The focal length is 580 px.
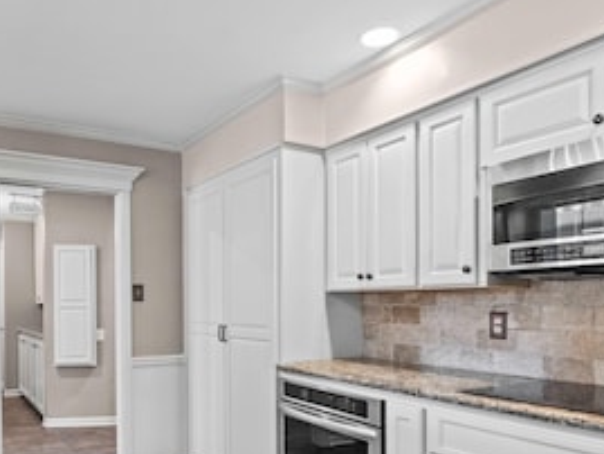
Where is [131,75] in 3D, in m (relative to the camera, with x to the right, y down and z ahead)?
(-0.95, -0.81, 3.09)

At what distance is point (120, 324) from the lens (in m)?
3.96

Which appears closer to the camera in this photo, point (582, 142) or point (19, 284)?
point (582, 142)

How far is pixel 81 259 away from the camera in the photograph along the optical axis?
5.47m

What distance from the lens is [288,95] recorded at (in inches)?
130

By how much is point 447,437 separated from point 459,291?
924 millimetres

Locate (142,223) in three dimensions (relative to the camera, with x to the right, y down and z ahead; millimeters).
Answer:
(-1213, -19, 4174)

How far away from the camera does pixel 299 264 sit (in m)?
3.25

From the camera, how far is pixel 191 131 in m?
4.11

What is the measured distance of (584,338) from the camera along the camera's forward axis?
248cm

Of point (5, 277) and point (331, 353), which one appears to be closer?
point (331, 353)

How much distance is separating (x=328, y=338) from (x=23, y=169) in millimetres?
2256

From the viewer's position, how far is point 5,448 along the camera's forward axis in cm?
437

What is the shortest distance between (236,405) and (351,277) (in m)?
1.13

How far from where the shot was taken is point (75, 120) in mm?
3747

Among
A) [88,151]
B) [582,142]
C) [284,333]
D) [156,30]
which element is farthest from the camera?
[88,151]

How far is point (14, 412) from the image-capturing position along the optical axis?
5746mm

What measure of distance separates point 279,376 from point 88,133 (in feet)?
7.14

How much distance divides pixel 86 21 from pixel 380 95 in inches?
57.4

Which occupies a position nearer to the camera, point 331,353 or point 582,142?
point 582,142

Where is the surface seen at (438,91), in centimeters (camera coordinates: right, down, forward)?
(57, -59, 277)

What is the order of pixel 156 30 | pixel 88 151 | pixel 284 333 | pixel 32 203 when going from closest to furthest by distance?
pixel 156 30 < pixel 284 333 < pixel 88 151 < pixel 32 203

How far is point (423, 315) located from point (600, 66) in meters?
1.40
